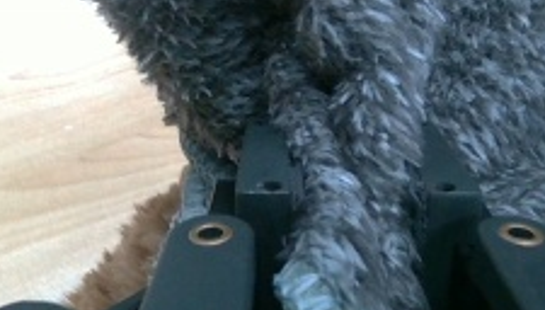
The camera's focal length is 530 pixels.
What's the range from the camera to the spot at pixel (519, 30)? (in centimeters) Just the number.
12.3
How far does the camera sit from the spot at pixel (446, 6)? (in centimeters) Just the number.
12.5
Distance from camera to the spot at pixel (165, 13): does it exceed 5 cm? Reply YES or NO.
YES
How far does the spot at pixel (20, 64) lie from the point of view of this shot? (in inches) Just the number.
9.9
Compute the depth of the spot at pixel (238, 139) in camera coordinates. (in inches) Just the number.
4.5
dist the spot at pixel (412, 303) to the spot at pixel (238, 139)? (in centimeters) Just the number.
5.2
